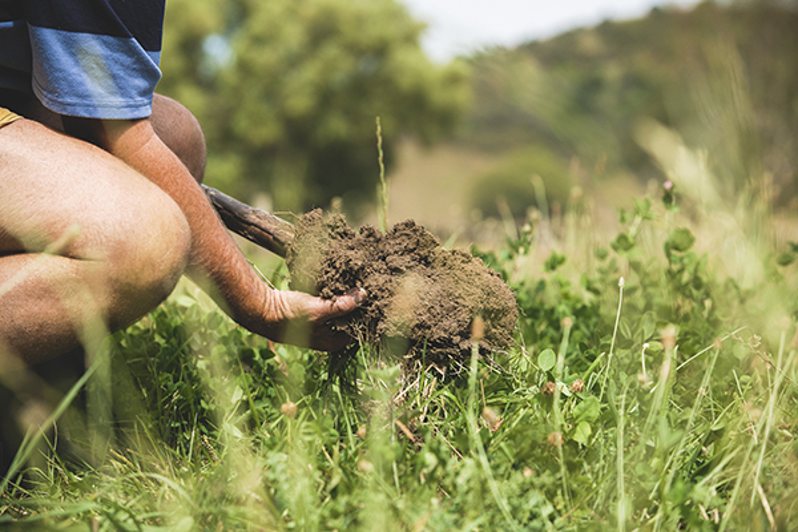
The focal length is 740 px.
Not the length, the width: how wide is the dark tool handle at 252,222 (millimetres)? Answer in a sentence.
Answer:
The dark tool handle at 252,222 is approximately 40 millimetres in width.
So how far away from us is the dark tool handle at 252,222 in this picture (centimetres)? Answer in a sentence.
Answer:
From where the picture was taken, the dark tool handle at 252,222 is about 90.7 centimetres away.
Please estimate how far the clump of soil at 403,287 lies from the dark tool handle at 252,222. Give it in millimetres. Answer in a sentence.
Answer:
The distance separating the clump of soil at 403,287 and the dark tool handle at 252,222 is roughly 219 millimetres.
